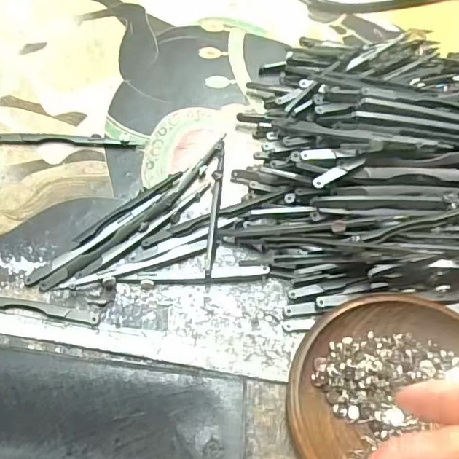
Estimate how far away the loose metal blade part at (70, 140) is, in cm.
36.3
